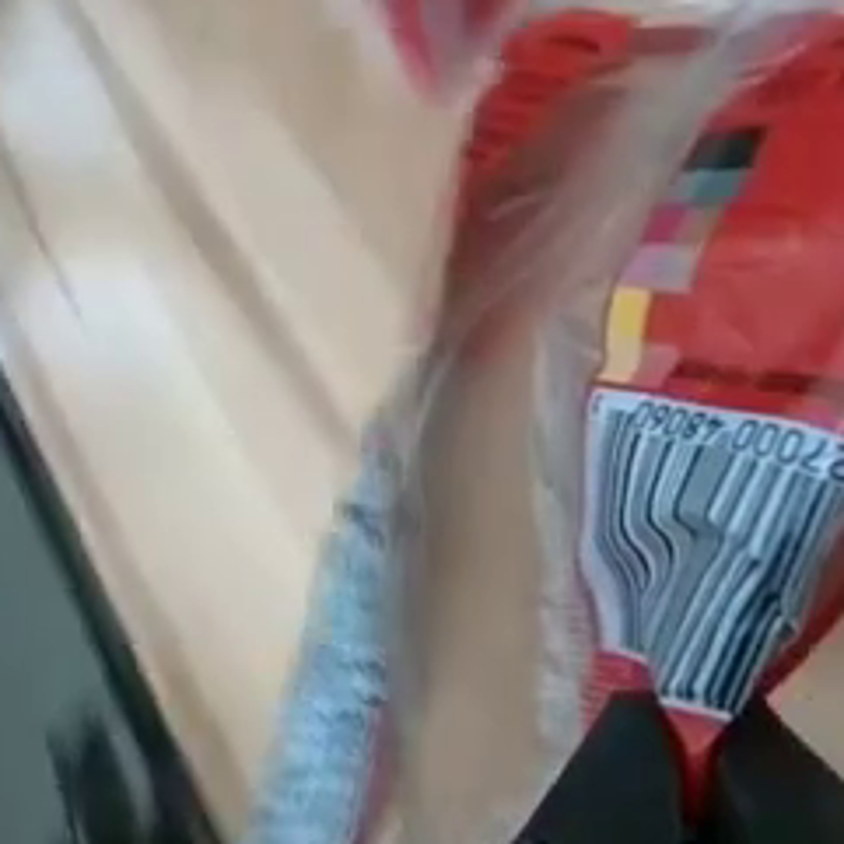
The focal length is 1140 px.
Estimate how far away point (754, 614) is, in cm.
9.9
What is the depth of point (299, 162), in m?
0.42
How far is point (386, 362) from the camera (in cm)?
38.6
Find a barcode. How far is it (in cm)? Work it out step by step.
Position in the image: (719, 488)
Endpoints: (683, 705), (735, 415)
Size in the image = sqrt((735 - 683)^2 + (705 - 415)^2) = 295 px
Physical size: about 2.8 cm
Distance = focal length * physical size / size in the image = 1140 * 2.8 / 295 = 10.8 cm
